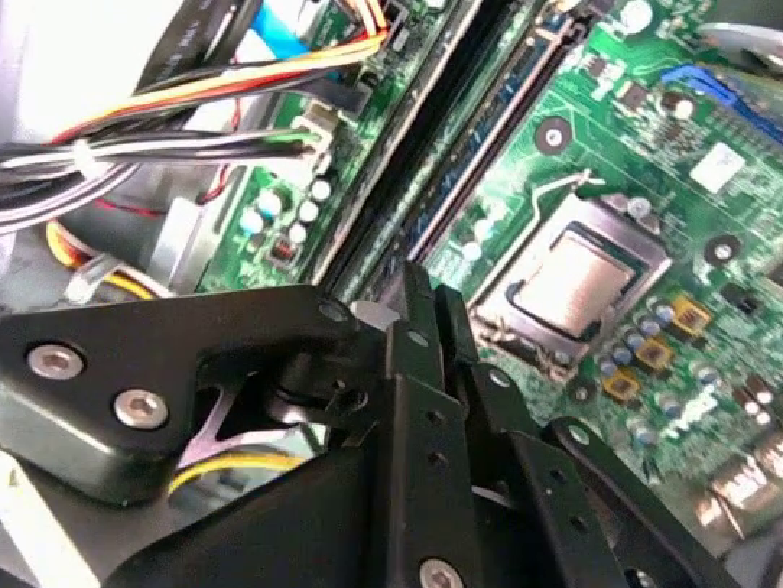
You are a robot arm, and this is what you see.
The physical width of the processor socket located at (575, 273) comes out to 0.065 meters.
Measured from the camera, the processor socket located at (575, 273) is 0.202 meters away.
